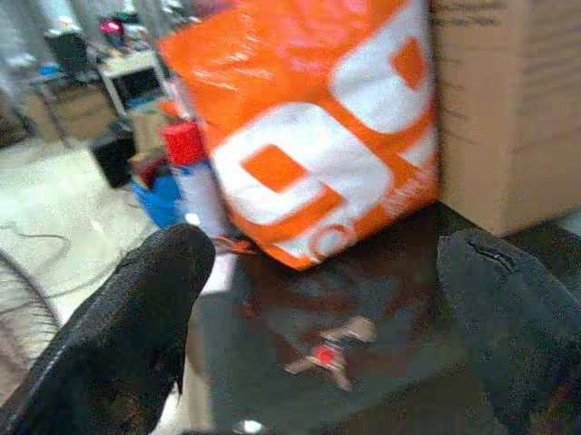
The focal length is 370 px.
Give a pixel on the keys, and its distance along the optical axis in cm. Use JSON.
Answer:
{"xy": [326, 356], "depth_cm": 38.6}

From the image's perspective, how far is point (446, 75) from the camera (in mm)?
462

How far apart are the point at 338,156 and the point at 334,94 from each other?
70 millimetres

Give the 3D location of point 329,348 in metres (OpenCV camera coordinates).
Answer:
(0.038, 0.137, 0.393)

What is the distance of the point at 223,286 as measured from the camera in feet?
1.68

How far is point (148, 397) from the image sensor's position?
68 mm

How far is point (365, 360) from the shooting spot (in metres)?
0.37

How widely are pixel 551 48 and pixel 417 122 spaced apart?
0.15 meters

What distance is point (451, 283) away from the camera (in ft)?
0.30

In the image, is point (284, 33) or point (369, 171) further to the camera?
point (369, 171)

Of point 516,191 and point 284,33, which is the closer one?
point 284,33

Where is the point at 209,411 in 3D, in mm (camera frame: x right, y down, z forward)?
(-83, 192, 369)

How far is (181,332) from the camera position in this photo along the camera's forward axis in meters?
0.08

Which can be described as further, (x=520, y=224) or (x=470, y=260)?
(x=520, y=224)

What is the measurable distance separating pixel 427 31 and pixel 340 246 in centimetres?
28.4

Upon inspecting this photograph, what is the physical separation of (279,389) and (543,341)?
345 mm

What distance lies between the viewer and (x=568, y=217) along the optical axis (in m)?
0.49

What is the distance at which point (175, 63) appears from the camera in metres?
0.41
